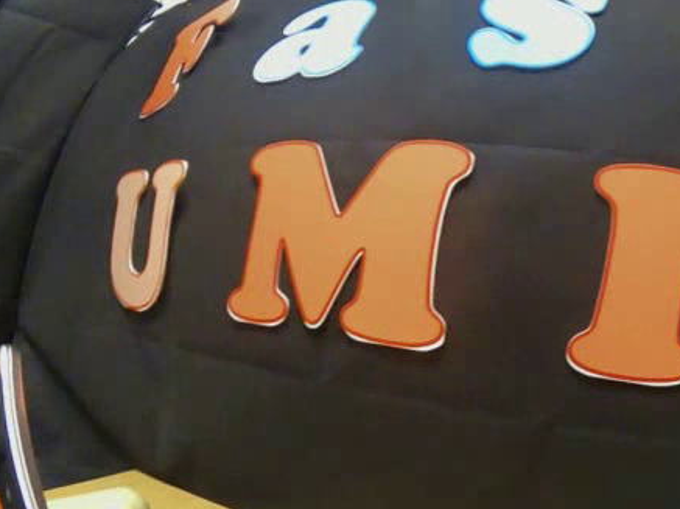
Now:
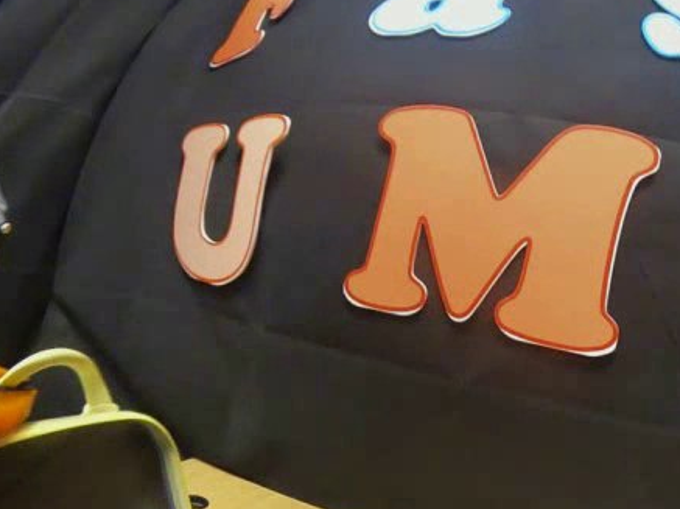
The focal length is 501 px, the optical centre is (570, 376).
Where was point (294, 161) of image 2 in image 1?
[195, 198]
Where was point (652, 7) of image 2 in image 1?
[480, 23]
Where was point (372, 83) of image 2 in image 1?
[254, 124]
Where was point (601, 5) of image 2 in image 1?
[438, 29]
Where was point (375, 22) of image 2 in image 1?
[258, 70]
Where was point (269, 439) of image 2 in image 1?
[186, 447]
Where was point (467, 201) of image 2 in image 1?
[315, 221]
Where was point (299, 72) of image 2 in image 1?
[203, 118]
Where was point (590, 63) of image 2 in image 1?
[422, 83]
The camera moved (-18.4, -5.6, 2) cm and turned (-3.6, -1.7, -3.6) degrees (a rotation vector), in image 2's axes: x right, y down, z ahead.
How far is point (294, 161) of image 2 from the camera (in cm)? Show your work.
Match in image 1: (195, 198)
Lens distortion: too large to triangulate
Estimated depth ≈ 57.9 cm
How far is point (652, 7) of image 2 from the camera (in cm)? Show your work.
Match in image 1: (480, 23)
Lens distortion: too large to triangulate
Estimated depth ≈ 48.9 cm
